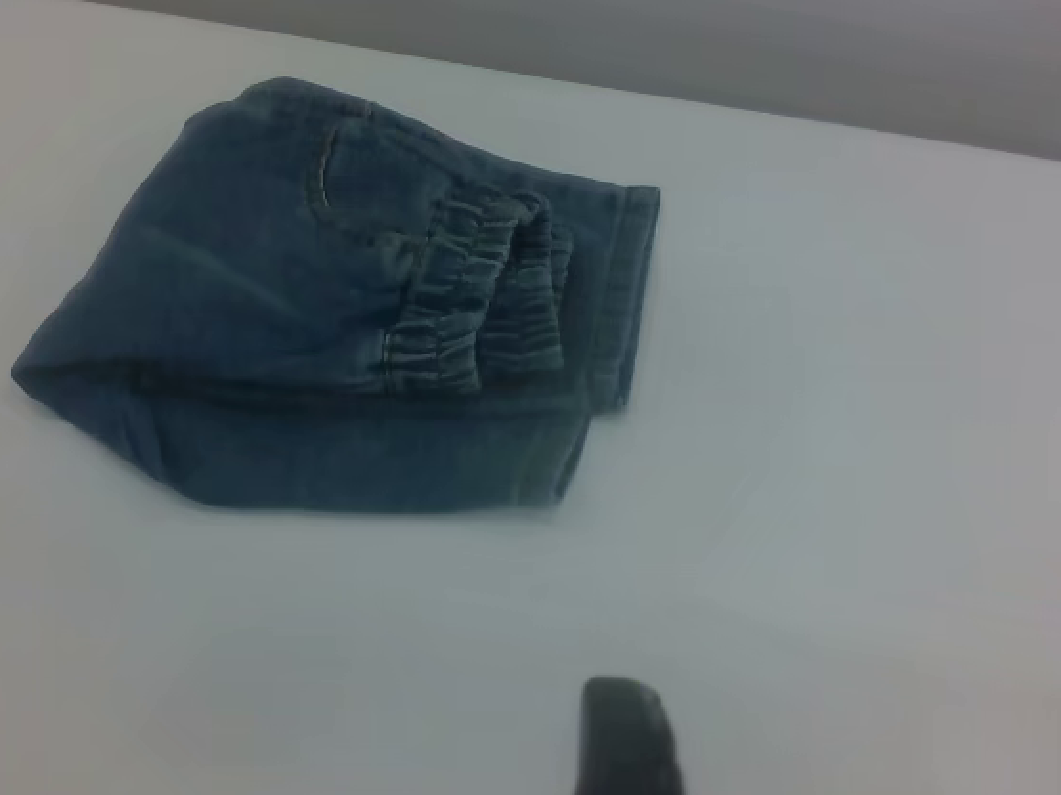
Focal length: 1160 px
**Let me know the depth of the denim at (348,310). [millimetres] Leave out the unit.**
564

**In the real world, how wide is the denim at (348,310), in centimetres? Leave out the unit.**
27.2

